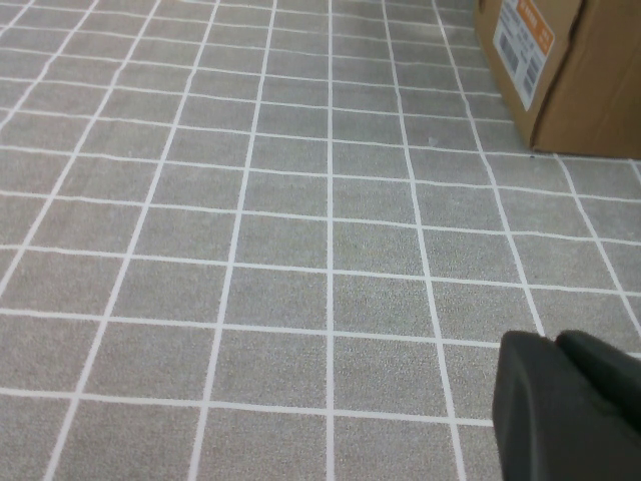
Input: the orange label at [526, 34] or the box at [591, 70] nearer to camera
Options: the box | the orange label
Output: the box
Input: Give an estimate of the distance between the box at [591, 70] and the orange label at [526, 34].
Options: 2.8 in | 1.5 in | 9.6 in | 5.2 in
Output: 2.8 in
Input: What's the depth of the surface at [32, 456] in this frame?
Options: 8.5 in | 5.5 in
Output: 8.5 in
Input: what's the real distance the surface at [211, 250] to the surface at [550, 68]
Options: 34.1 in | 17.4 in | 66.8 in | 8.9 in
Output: 8.9 in
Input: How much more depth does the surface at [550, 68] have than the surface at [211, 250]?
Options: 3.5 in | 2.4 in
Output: 2.4 in
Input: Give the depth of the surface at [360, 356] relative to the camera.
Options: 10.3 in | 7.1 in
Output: 10.3 in
